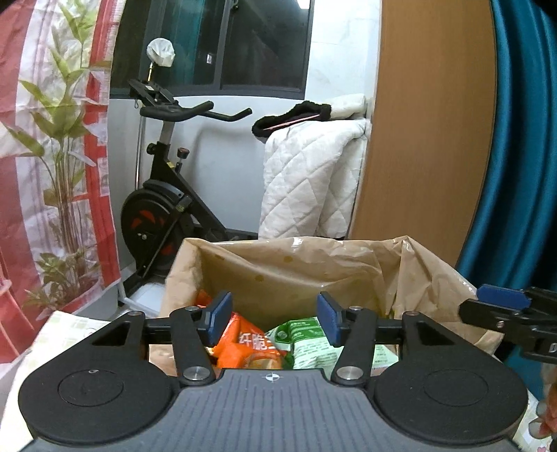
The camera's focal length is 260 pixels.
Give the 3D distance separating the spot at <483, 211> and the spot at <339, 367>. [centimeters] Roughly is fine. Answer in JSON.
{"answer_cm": 67}
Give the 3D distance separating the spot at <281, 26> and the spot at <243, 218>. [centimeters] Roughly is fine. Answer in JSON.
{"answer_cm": 110}
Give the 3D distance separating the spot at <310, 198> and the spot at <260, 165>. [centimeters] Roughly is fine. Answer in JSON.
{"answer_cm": 58}
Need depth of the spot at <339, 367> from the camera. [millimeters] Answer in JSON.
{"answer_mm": 62}
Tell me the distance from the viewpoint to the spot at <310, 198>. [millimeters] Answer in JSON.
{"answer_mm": 735}
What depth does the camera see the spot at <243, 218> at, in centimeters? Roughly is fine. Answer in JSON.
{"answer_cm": 135}
